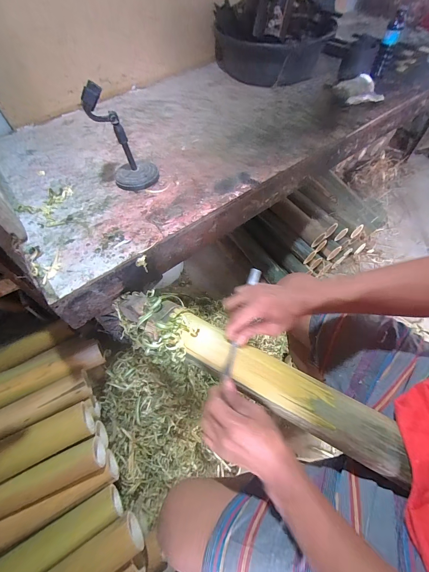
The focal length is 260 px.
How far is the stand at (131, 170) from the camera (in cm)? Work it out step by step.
Edge pixels: (84, 85), (154, 184)
Physical span: about 27.0 cm
Apparent span = sqrt((154 - 84)^2 + (184 - 85)^2) = 121 px
Distance from the camera = focal length * physical span / apparent span = 260 * 27.0 / 121 = 58.0 cm
